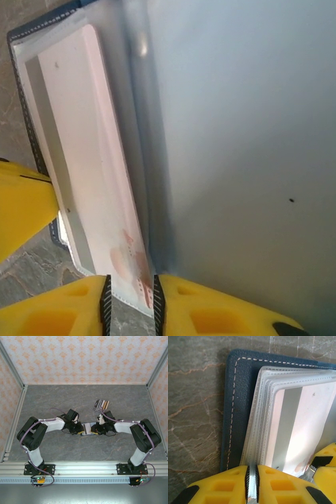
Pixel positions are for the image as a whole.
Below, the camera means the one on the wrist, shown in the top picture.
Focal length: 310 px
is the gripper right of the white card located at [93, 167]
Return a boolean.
True
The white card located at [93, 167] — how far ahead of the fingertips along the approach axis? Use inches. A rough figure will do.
1in.
